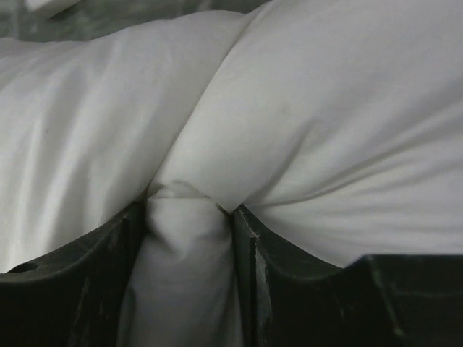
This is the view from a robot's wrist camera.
is it lined up with the pillow at pixel (320, 130) within 30 mm or not
Answer:
nope
How much more forward travel do the fingers need to be level with the pillow at pixel (320, 130)? Tell me briefly.
Answer:
About 14 mm along the axis.
